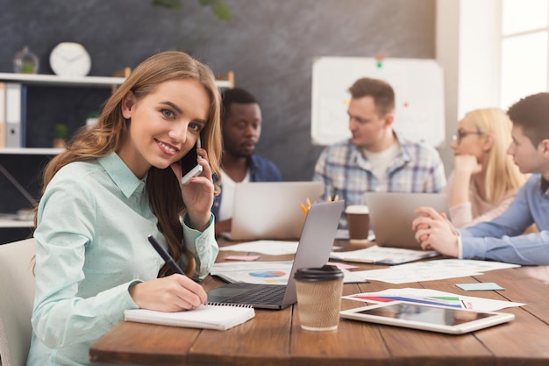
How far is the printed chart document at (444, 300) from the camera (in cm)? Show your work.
Edges: (349, 295), (519, 306)
Real span: about 33.0 cm
Span in the image = sqrt((519 - 349)^2 + (306 - 295)^2) = 170 px
Focal length: about 680 px
Distance from the camera = focal length * real span / span in the image = 680 * 33.0 / 170 = 132.0 cm
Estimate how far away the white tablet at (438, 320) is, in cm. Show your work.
Edges: (340, 312), (514, 318)
Real span: about 28.3 cm
Span in the image = sqrt((514 - 340)^2 + (318 - 312)^2) = 174 px
Distance from the camera = focal length * real span / span in the image = 680 * 28.3 / 174 = 110.6 cm
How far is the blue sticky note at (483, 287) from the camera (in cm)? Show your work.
Edges: (458, 287), (501, 286)
Real span: about 9.5 cm
Span in the image = sqrt((501 - 458)^2 + (287 - 286)^2) = 43 px
Distance from the camera = focal length * real span / span in the image = 680 * 9.5 / 43 = 150.2 cm
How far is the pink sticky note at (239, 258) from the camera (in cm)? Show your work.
Edges: (223, 258), (259, 258)
Real span: about 10.4 cm
Span in the image = 259 - 223 = 36 px
Distance from the camera = focal length * real span / span in the image = 680 * 10.4 / 36 = 196.4 cm
